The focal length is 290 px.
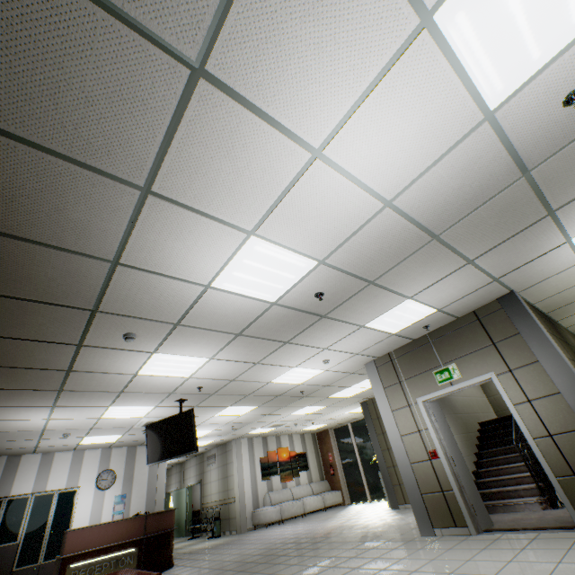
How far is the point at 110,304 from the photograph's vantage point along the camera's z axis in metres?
3.46

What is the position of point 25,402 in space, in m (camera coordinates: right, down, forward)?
(-4.96, 2.17, 5.45)

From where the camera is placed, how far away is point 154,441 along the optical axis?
21.3ft

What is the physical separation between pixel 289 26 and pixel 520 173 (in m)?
2.64

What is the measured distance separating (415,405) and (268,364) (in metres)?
3.16

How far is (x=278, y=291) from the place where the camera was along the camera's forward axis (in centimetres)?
385

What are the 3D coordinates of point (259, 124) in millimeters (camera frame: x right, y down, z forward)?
(-203, -1169, 2061)

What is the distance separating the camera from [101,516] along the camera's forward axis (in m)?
9.00

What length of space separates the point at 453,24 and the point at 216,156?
174 centimetres

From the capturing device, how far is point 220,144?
6.98ft

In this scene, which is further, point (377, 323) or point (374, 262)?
point (377, 323)

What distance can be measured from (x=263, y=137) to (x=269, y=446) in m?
14.4

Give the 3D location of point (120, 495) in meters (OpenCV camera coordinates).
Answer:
(-5.53, 6.90, 9.53)

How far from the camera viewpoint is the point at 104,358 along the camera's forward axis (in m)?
4.57

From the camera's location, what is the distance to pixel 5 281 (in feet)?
9.44

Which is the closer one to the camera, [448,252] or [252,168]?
[252,168]

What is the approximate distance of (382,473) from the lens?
9.63m

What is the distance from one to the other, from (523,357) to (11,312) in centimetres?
726

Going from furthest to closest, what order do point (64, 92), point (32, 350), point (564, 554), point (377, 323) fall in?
point (377, 323) → point (32, 350) → point (564, 554) → point (64, 92)

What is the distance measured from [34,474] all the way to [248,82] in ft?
39.8

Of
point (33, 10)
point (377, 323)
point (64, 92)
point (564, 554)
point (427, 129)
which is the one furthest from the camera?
point (377, 323)

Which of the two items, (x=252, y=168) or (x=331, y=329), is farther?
(x=331, y=329)

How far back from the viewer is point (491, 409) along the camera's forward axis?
390 inches
